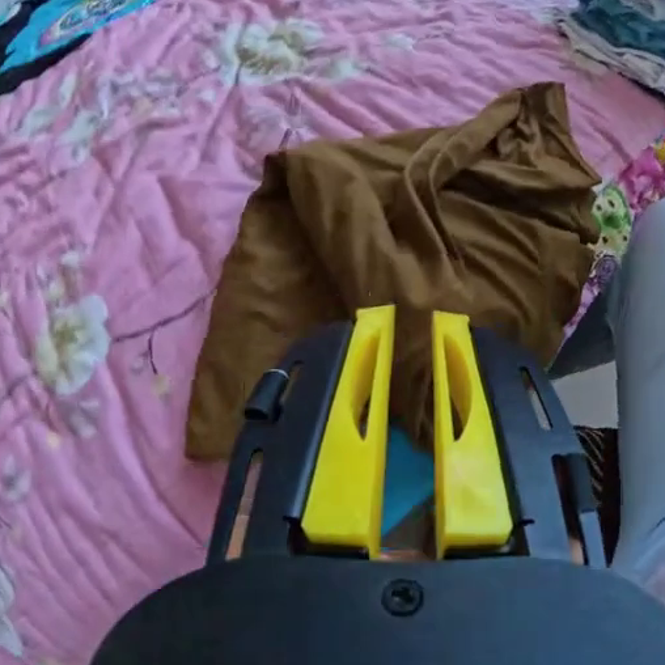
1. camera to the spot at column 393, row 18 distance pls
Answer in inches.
Estimated at 18.0 in.
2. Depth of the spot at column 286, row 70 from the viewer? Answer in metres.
0.421 m or so.
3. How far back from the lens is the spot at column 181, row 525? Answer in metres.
0.278 m from the camera.
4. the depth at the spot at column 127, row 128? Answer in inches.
16.3 in.
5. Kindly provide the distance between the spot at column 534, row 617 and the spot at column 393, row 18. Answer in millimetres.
688 mm or so.
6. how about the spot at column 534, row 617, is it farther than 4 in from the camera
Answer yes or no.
No.
